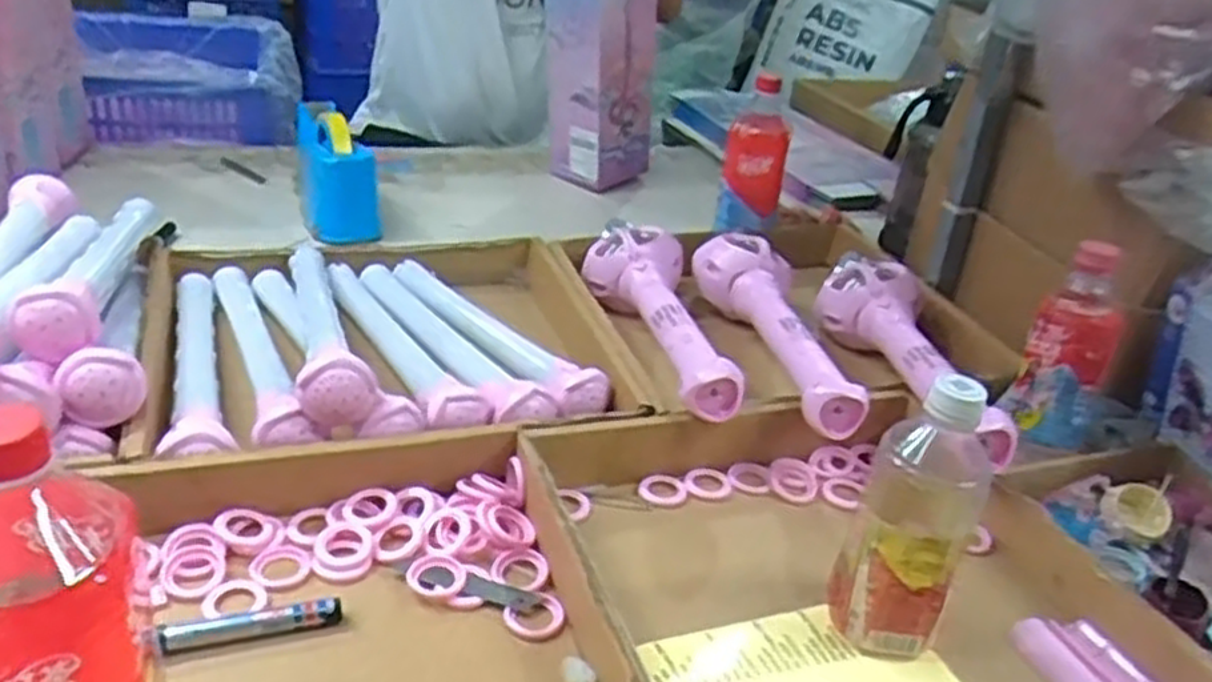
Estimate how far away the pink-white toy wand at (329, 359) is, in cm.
78.6
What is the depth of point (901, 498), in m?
0.55
